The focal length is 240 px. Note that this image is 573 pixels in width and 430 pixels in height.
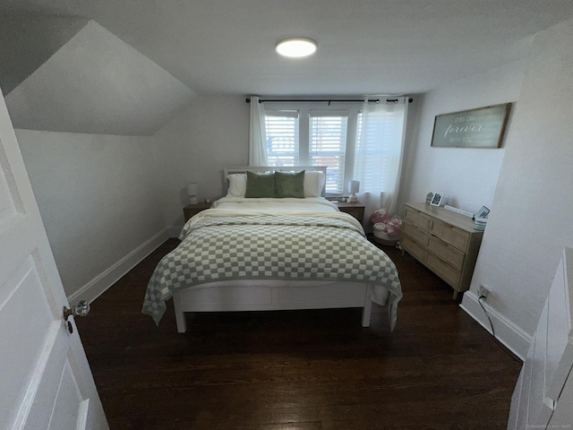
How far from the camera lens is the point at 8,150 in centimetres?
56

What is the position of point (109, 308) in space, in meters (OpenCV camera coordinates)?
(-1.52, 0.81, 2.07)

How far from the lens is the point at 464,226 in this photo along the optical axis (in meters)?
2.11

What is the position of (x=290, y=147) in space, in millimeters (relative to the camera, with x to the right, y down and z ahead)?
(59, -996, 3543)

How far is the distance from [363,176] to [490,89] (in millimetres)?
1636

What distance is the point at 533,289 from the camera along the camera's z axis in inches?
61.1

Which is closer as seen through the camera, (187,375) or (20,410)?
(20,410)

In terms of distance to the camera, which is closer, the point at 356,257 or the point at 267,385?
the point at 267,385

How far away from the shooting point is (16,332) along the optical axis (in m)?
0.52

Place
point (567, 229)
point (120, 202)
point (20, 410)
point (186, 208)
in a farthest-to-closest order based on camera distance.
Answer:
point (186, 208)
point (120, 202)
point (567, 229)
point (20, 410)

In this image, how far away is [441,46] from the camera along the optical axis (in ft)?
5.51

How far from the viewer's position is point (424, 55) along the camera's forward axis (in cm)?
186

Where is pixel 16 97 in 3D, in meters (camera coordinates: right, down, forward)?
(-1.65, -0.72, 1.47)

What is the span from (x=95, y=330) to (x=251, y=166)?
2.46 metres

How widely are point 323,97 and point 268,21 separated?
2.17m

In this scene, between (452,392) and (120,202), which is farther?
(120,202)

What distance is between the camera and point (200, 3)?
1.17 metres

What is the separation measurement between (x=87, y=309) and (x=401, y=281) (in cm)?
257

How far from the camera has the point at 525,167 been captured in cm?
157

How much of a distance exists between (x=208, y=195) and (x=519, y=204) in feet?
11.3

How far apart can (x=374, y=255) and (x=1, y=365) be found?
1.70 meters

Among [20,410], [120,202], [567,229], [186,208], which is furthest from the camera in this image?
[186,208]

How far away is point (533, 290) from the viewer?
1553mm
